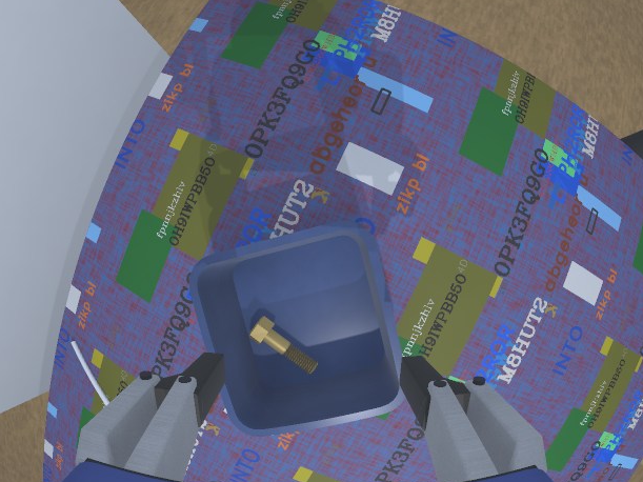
i need the depth for the bolt at (281, 344)
Answer:
Approximately 249 mm.
Which of these is closer to the viewer: the surface at (603, 44) or the surface at (197, 100)?
Answer:
The nearer one is the surface at (197, 100).
Along the viewing direction, how far away is the surface at (451, 245)?
Answer:
Looks like 261 mm.
Find the depth of the bin at (309, 317).
Answer:
Close to 263 mm.
Estimate how far from the lens the surface at (293, 266) is.
Answer:
Its depth is about 264 mm.
Estimate the distance between the camera and the surface at (343, 320).
Answer:
The camera is 261 mm from the surface at (343, 320).
So how far away from us is the surface at (388, 107) in this picture?
Answer:
That's 266 mm.
From where this photo was taken, how far away is the surface at (590, 312)?
Answer:
Looks like 251 mm.
